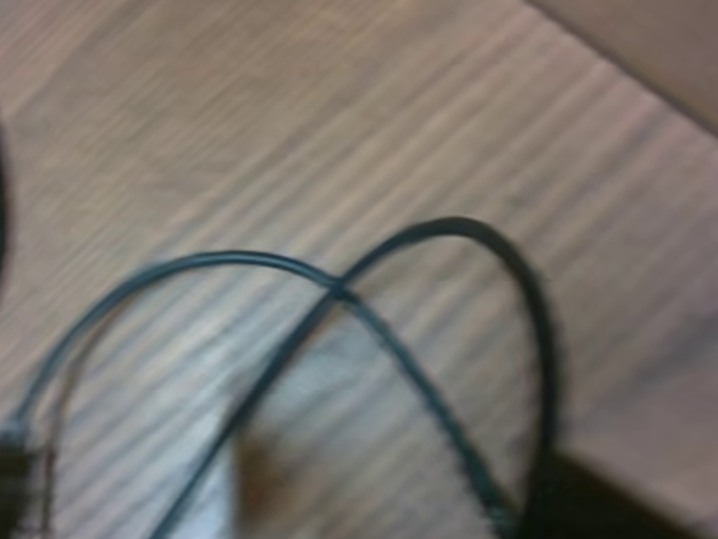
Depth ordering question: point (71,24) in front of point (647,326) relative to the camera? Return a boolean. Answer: false
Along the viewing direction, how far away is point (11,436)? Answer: 16.5 cm
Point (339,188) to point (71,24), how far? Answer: 12.7 cm
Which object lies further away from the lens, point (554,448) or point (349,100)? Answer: point (349,100)
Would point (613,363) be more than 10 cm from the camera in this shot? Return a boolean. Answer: true
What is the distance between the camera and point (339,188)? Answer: 17.5 cm
